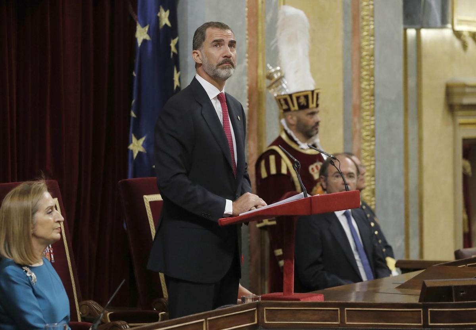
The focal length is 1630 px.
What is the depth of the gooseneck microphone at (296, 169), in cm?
524.2
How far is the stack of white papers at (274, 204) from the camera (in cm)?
523.0
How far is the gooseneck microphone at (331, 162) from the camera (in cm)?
541.8
